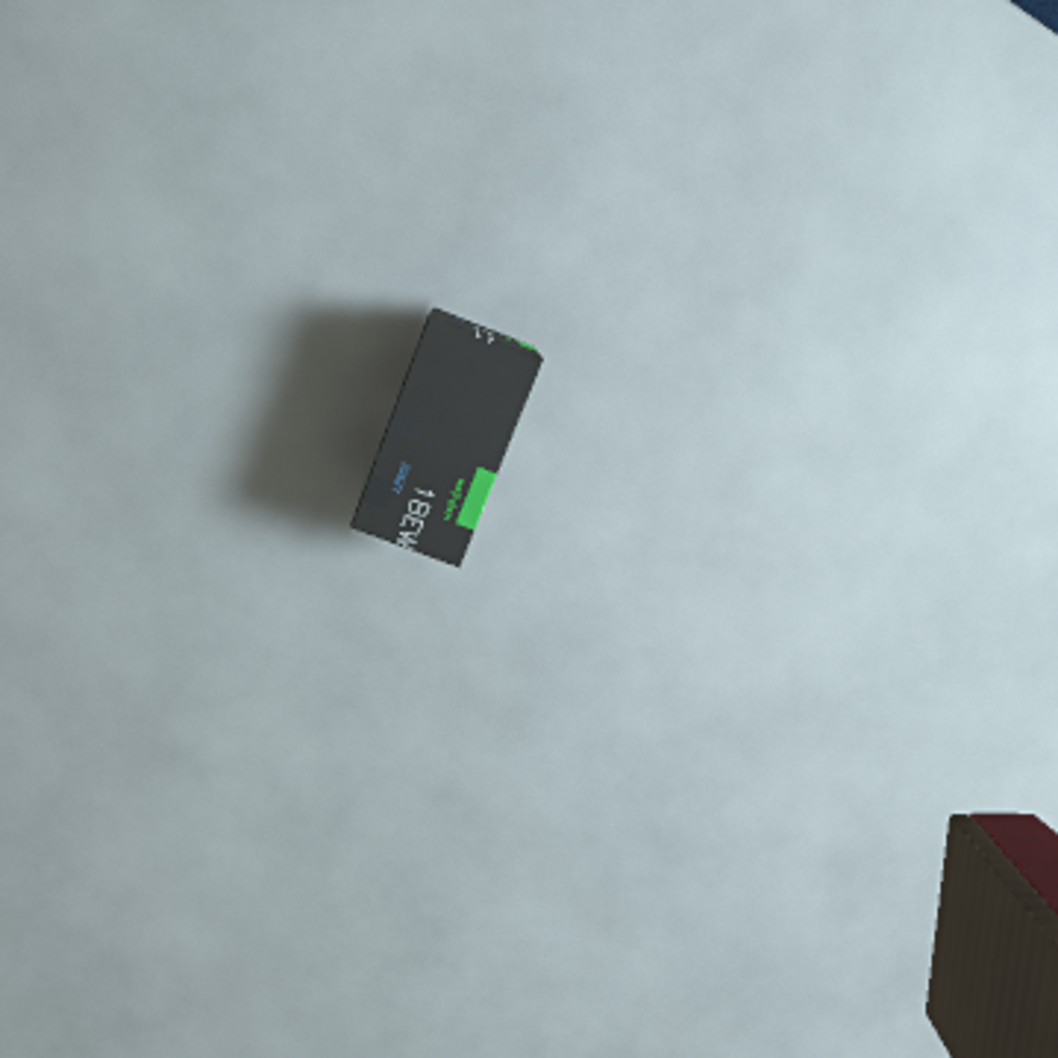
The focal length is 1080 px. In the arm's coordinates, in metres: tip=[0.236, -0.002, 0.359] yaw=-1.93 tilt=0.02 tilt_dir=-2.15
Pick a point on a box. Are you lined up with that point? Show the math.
Box: pixel (448, 436)
Where the gripper would land: (453, 452)
Error right in the image: about -0.002 m
Error up in the image: about 0.006 m
Image right, in the arm's axes = (cos(yaw), sin(yaw)) = (cos(-1.93), sin(-1.93)) = (-0.352, -0.936)
Image up, in the arm's axes = (-sin(yaw), cos(yaw)) = (0.936, -0.352)
Move = error right * image right + error up * image up = -0.002 * (-0.352, -0.936) + 0.006 * (0.936, -0.352) = (0.006, 0.000) m
Goal = tip + move = (0.236, -0.002) + (0.006, 0.000) = (0.242, -0.002) m
Distance to move = sqrt(0.006^2 + 0.000^2) = 0.006 m
Lined up (within 0.02 m)? 0.006 < 0.02, so yes
